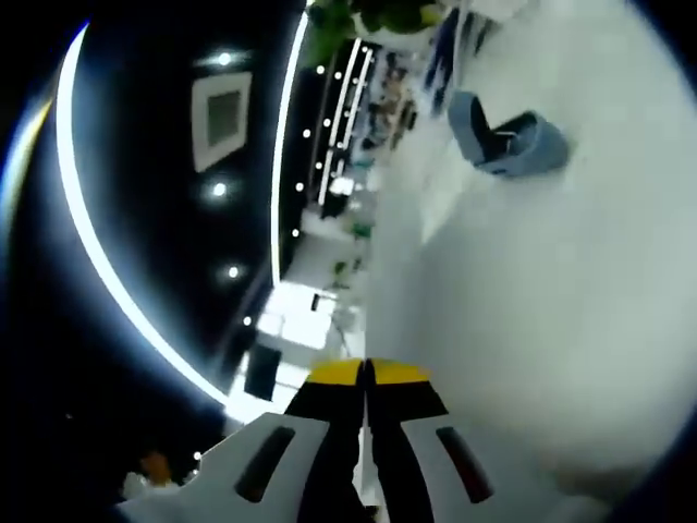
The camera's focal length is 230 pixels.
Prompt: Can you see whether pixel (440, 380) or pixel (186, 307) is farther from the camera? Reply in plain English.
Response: I'd go with pixel (186, 307).

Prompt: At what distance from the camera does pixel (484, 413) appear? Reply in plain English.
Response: 0.09 m, roughly.

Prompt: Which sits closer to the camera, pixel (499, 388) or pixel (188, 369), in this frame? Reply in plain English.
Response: Pixel (499, 388) is nearer.

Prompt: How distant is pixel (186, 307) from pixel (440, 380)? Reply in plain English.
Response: My estimate is 3.51 m.

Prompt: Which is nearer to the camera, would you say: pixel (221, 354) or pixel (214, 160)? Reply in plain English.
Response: Pixel (214, 160) is nearer.

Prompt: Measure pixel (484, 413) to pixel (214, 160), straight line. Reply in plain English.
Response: ~2.81 m

